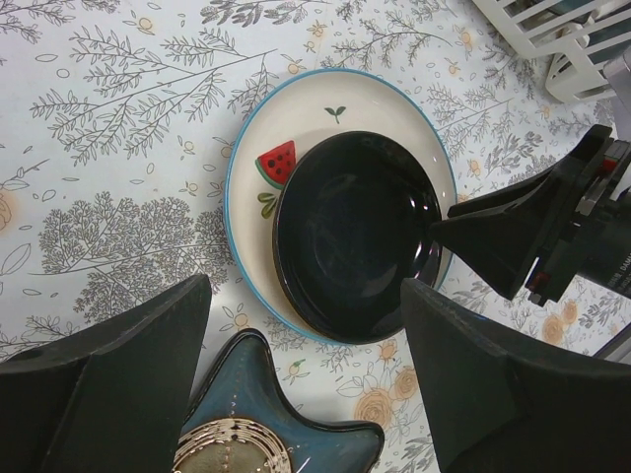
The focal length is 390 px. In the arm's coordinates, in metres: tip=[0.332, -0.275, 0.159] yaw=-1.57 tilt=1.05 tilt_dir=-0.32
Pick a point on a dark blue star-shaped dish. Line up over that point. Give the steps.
Dark blue star-shaped dish: at (238, 385)
Where the gripper would land: (212, 281)
Error right in the image ≈ 0.014 m
Error up in the image ≈ -0.068 m
Image right, in the arm's axes = (cos(yaw), sin(yaw)) = (cos(-1.57), sin(-1.57)) = (0.001, -1.000)
Image up, in the arm's axes = (-sin(yaw), cos(yaw)) = (1.000, 0.001)
Move = error right · image right + error up · image up = 0.014 · (0.001, -1.000) + (-0.068) · (1.000, 0.001) = (-0.068, -0.014) m
New position = tip + move = (0.332, -0.275) + (-0.068, -0.014) = (0.264, -0.289) m
Distance to move = √((-0.068)² + (-0.014)²) = 0.069 m
Lined up before moving (within 0.02 m)? 0.069 ≥ 0.02, so no
